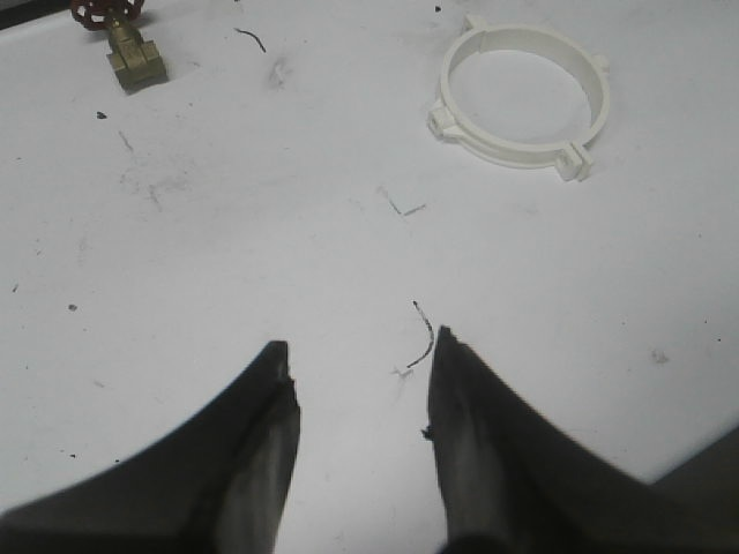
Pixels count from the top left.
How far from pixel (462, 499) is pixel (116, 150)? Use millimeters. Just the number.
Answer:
367
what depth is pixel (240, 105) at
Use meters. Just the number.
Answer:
0.412
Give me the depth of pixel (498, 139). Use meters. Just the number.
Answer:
0.387
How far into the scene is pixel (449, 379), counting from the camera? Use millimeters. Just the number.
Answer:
108
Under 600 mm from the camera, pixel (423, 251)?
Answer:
Yes.
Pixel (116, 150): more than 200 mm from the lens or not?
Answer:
Yes.
